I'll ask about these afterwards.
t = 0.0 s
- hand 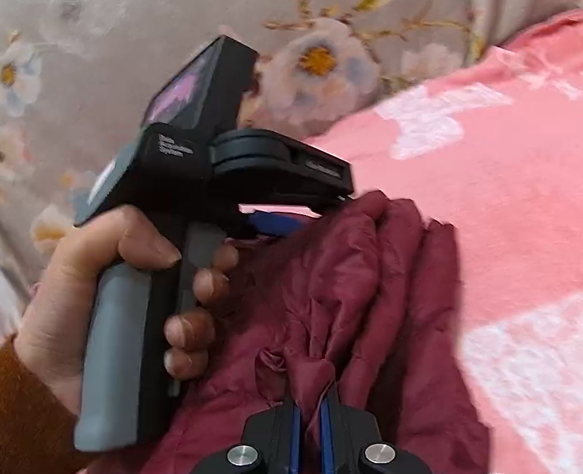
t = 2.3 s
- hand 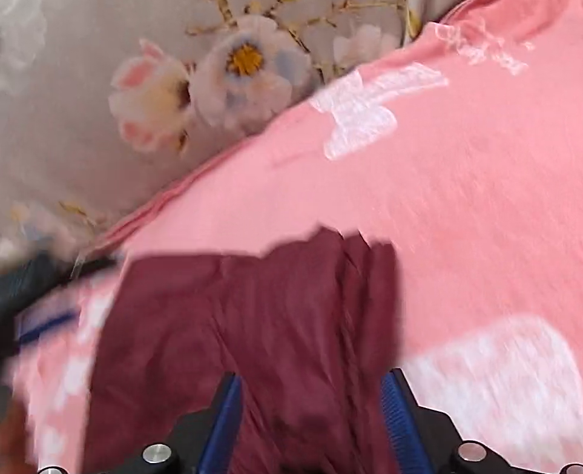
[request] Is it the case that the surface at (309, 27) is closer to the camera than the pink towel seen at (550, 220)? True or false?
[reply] false
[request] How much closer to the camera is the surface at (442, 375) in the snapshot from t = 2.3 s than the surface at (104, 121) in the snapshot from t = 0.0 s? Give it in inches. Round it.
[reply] 19
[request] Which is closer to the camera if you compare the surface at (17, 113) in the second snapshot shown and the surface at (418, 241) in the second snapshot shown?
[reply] surface at (418, 241) in the second snapshot shown
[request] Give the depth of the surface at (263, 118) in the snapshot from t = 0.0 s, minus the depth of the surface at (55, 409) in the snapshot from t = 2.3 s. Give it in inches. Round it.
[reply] 8
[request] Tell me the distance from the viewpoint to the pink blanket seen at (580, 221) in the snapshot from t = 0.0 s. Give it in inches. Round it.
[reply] 9
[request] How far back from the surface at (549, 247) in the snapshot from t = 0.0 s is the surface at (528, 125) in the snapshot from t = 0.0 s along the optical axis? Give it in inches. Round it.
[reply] 6
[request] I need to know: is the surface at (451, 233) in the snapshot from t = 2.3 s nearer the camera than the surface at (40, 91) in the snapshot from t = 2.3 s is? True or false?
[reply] true
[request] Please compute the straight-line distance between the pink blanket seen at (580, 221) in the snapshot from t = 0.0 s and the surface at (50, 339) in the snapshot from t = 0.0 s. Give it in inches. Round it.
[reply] 14
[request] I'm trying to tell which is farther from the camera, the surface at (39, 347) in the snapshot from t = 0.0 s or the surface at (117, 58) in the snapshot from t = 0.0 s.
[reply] surface at (117, 58) in the snapshot from t = 0.0 s
